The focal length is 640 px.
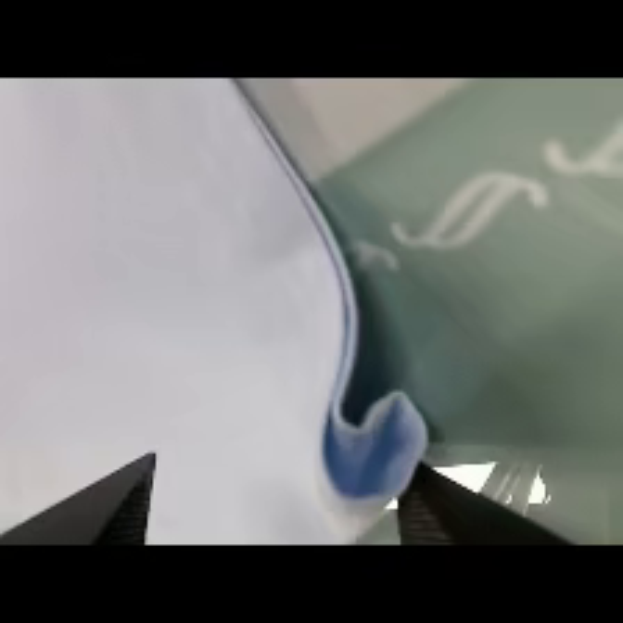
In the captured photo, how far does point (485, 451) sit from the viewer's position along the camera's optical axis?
158mm

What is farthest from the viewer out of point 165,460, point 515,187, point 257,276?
point 165,460

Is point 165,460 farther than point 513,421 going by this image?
Yes

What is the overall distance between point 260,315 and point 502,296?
2.71 inches

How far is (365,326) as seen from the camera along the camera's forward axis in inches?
6.20

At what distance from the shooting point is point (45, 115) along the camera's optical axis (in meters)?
0.185

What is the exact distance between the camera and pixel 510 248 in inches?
4.96

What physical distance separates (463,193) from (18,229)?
0.535ft

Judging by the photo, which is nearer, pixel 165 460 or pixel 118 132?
pixel 118 132

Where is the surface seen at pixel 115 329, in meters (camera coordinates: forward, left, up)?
(0.224, 0.055, 0.006)

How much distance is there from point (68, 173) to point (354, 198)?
3.88 inches

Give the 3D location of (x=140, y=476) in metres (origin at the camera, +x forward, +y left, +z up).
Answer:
(0.174, 0.035, -0.036)

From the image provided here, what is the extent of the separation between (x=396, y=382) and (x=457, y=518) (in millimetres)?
36

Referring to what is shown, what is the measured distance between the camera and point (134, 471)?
6.95 inches

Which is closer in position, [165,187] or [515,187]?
[515,187]

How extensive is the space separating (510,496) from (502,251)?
6.8 cm

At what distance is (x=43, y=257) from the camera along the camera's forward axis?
0.227 meters

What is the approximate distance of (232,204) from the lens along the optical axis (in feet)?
0.531

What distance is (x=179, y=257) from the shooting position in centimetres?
18.4

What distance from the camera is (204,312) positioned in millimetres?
191

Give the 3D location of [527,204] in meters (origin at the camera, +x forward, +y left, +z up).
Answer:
(0.119, -0.048, 0.027)

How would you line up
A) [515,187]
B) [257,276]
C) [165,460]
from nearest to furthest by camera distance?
1. [515,187]
2. [257,276]
3. [165,460]

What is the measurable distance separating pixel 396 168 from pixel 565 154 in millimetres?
32
